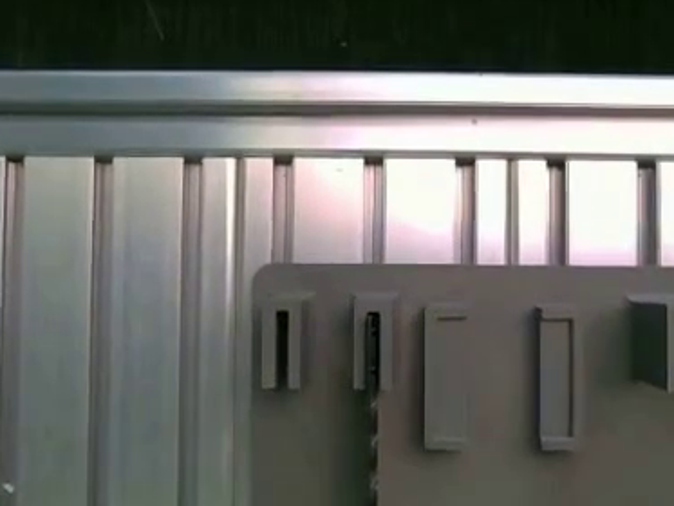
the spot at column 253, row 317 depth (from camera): 309 millimetres.
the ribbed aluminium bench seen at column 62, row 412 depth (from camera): 320 millimetres.
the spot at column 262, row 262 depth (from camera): 315 millimetres.
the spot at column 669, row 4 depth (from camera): 1105 millimetres.
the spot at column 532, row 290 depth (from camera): 299 millimetres.
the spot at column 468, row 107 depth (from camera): 311 millimetres.
